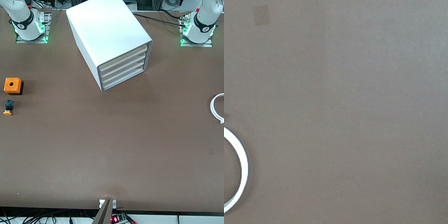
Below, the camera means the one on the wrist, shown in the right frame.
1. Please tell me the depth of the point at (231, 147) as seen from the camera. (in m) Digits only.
0.560
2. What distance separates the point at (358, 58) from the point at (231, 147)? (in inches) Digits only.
9.6
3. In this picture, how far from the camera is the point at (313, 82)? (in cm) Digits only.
56.8
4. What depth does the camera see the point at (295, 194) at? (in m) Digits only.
0.581
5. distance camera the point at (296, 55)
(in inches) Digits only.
22.1
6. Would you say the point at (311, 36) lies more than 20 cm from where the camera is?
Yes
